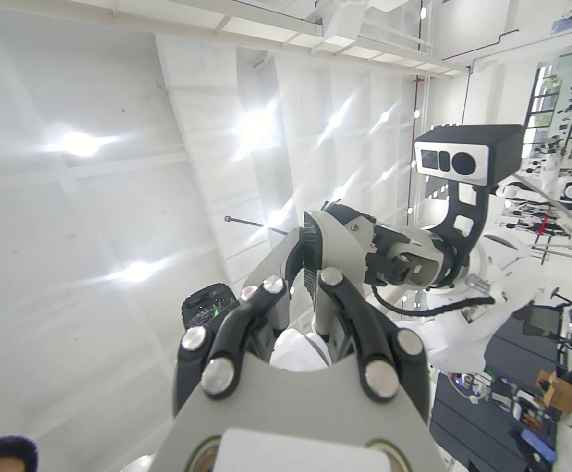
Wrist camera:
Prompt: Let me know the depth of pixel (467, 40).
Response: About 3759 millimetres from the camera.

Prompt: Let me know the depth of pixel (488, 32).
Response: About 3489 millimetres from the camera.

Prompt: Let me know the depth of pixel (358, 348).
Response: About 72 millimetres from the camera.

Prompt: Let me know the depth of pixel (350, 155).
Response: About 3913 millimetres from the camera.

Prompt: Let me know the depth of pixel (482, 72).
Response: About 4020 millimetres from the camera.

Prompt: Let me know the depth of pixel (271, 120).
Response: About 2837 millimetres from the camera.

